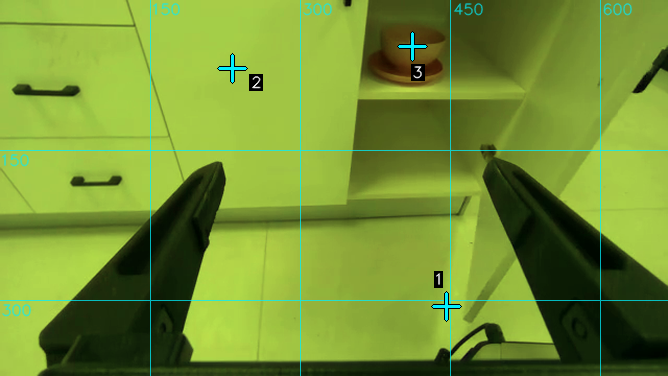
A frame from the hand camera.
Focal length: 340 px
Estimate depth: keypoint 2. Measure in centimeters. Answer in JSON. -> {"result_cm": 61.9}
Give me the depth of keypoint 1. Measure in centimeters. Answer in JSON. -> {"result_cm": 79.7}
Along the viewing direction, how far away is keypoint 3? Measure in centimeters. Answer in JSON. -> {"result_cm": 71.4}
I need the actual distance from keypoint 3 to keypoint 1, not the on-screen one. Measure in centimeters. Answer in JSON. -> {"result_cm": 57.9}
